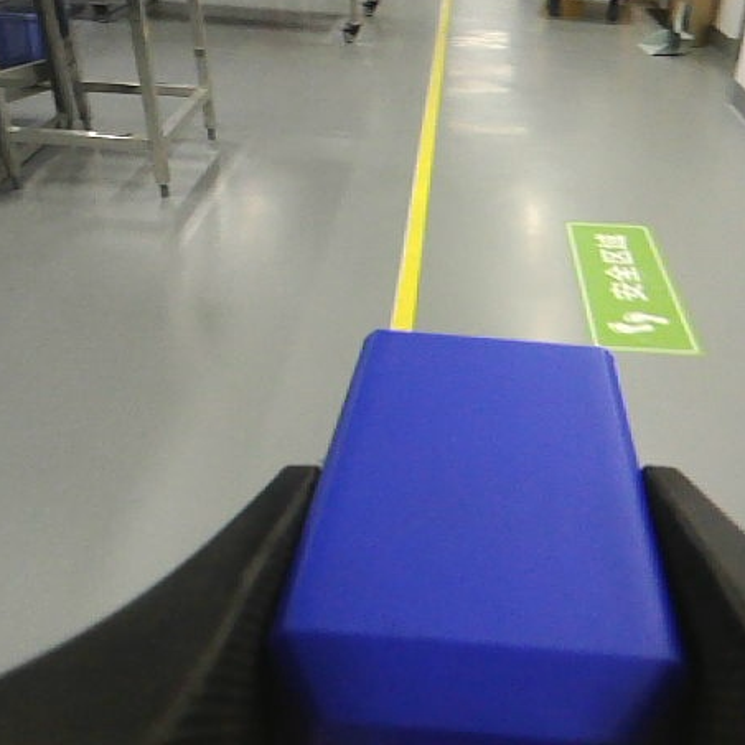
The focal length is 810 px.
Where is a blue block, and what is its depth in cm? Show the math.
Pixel: (475, 597)
Edge pixels: (304, 538), (651, 538)
Size in the image = 651 - 304 = 347 px
Real size ~ 4.5 cm
Depth = focal length * real size / size in the image = 810 * 4.5 / 347 = 10.5 cm
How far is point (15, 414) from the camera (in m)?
1.652
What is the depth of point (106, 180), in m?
2.670
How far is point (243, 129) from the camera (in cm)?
318.1
